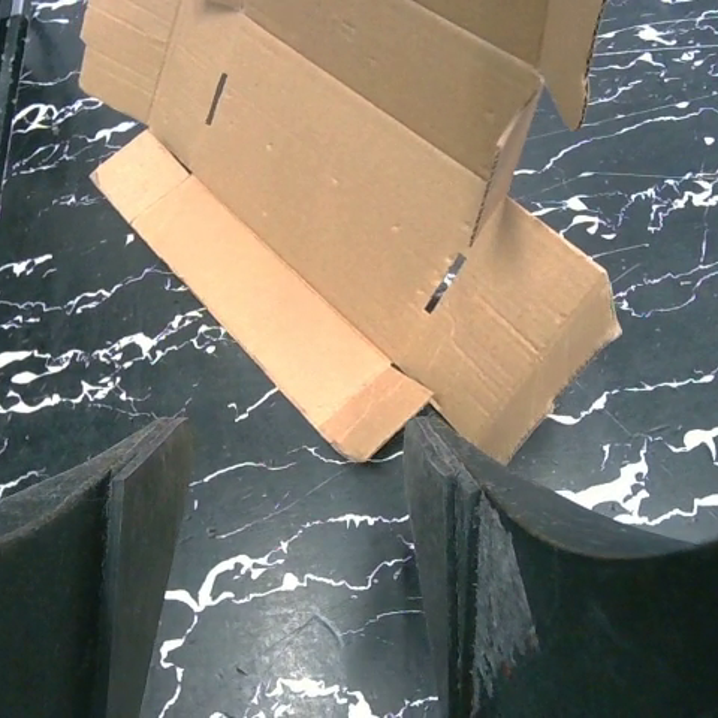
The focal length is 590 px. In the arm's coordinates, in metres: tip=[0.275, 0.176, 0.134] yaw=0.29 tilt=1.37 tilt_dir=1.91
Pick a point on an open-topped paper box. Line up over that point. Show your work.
Open-topped paper box: at (317, 175)
Going straight down, the gripper lands at: (358, 527)
Error right in the image: about -0.007 m
Error up in the image: about 0.158 m
Image right, in the arm's axes = (cos(yaw), sin(yaw)) = (cos(0.29), sin(0.29)) = (0.958, 0.286)
Image up, in the arm's axes = (-sin(yaw), cos(yaw)) = (-0.286, 0.958)
Move = error right * image right + error up * image up = -0.007 * (0.958, 0.286) + 0.158 * (-0.286, 0.958) = (-0.052, 0.149) m
Goal = tip + move = (0.275, 0.176) + (-0.052, 0.149) = (0.223, 0.325) m
Length of the move = sqrt((-0.052)^2 + 0.149^2) = 0.158 m
Already lined up (within 0.02 m)? 0.158 >= 0.02, so no
